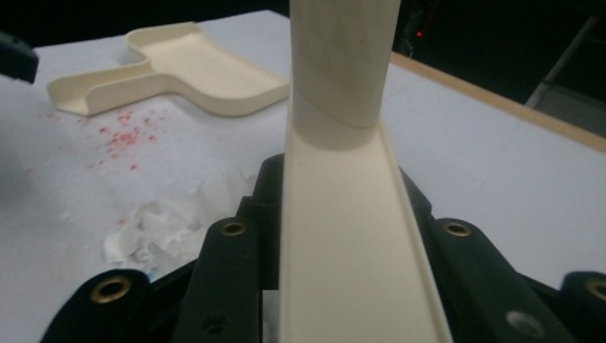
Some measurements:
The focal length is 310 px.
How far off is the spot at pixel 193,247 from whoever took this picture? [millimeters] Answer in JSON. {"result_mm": 165}
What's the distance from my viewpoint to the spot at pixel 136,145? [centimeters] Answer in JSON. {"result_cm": 22.0}
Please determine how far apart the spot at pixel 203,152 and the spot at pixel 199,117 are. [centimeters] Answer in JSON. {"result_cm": 4.5}
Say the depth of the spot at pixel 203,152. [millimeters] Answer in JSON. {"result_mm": 225}
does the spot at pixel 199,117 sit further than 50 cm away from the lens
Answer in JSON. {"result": false}
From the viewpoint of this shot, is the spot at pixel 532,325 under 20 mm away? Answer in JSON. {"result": false}
